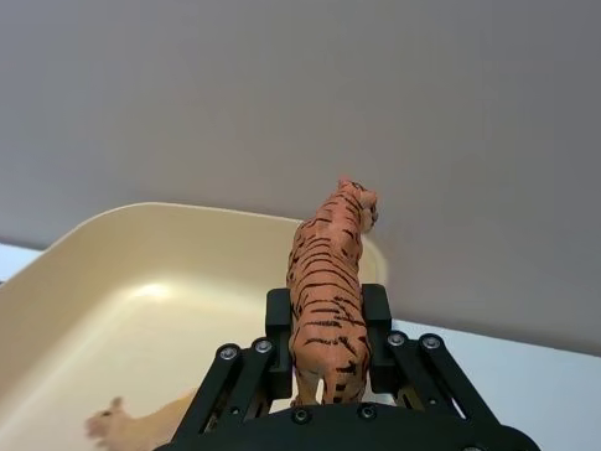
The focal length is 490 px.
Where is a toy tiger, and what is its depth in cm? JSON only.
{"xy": [329, 269], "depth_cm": 16.5}
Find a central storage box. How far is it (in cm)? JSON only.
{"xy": [107, 226], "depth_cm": 39.3}
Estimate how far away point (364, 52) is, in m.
0.290
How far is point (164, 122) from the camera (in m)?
0.364
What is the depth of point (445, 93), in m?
0.288
